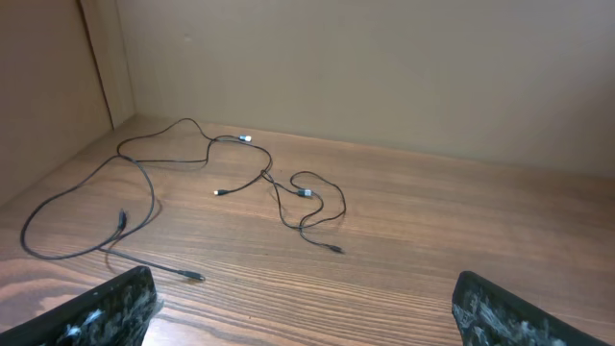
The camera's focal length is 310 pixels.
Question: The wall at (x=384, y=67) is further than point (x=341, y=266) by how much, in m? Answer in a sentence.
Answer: The additional distance from the camera to the wall at (x=384, y=67), beyond point (x=341, y=266), is 0.278 metres.

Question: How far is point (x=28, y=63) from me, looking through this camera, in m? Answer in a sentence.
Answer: Point (x=28, y=63) appears at a camera distance of 0.599 metres.

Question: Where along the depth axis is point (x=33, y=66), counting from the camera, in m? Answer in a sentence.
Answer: The scene depth at point (x=33, y=66) is 0.611 metres.

